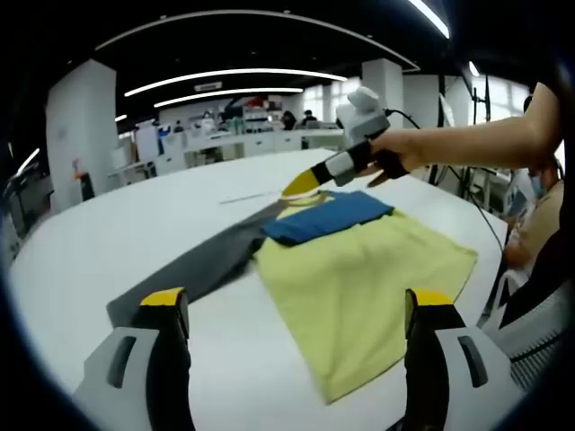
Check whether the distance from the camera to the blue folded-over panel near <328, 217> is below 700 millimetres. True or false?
True.
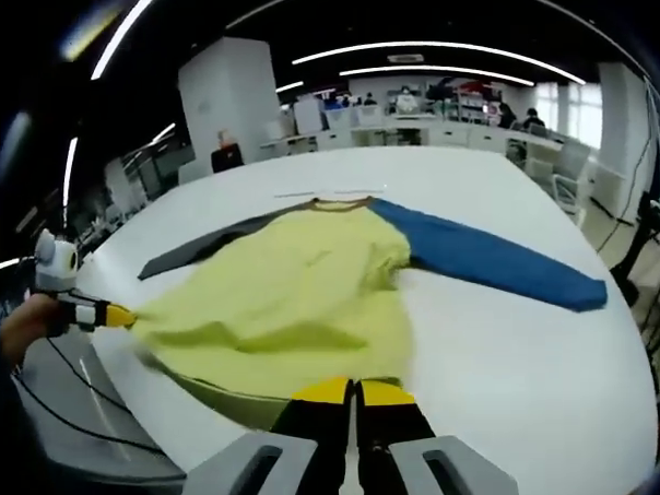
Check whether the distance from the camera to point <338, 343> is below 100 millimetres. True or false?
False.
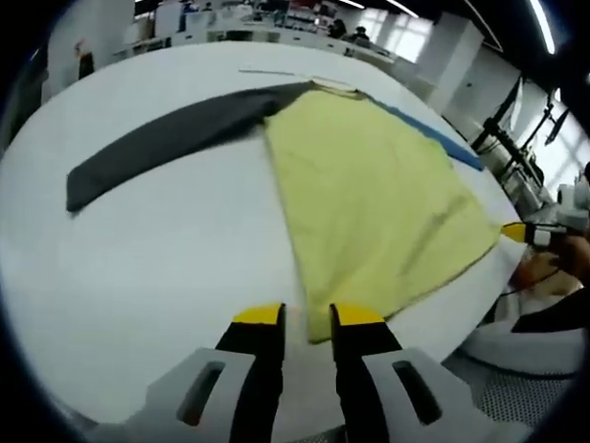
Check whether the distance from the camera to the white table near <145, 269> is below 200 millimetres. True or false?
True.
